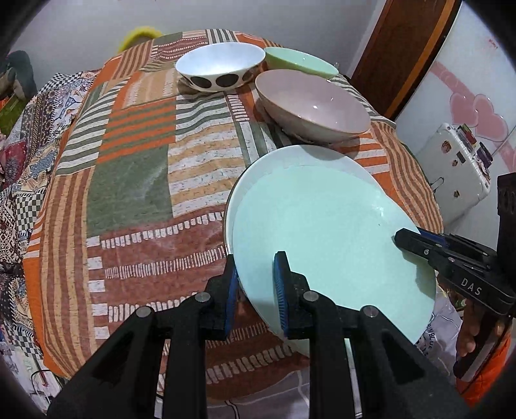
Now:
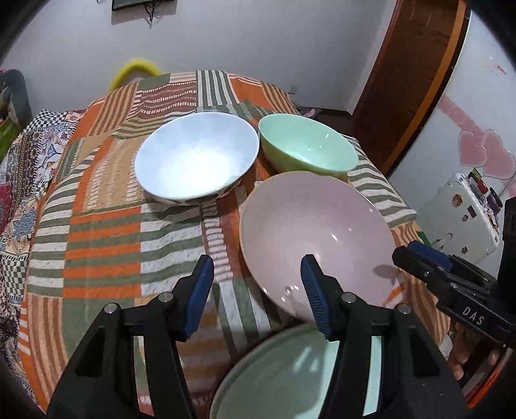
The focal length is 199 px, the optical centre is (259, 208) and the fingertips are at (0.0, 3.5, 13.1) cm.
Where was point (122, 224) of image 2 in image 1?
[161, 108]
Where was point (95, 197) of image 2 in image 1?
[134, 98]
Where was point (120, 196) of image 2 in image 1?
[157, 94]
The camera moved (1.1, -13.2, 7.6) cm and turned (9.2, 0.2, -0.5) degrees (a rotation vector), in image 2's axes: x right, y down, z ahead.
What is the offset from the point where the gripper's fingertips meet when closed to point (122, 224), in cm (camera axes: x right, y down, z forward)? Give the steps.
Same point in image 1: (161, 108)
Lens distortion: too large to triangulate
Depth by eye ~ 19.3 cm
Right of the camera ~ -16.0 cm
Down from the camera ~ 1.9 cm
Offset = (right, down, depth) - fingertips = (-16.0, 1.9, 19.3) - (0.0, 3.5, 13.1) = (-16.0, -1.6, 6.2) cm
Between the fingers? no
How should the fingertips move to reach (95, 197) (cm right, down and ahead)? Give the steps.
Same point in image 1: (134, 98)
Lens distortion: too large to triangulate
Depth by eye ~ 20.2 cm
Right of the camera ~ -22.2 cm
Down from the camera ~ -1.5 cm
Offset = (right, down, depth) - fingertips = (-22.2, -1.5, 20.2) - (0.0, 3.5, 13.1) = (-22.2, -5.0, 7.1) cm
Between the fingers? no
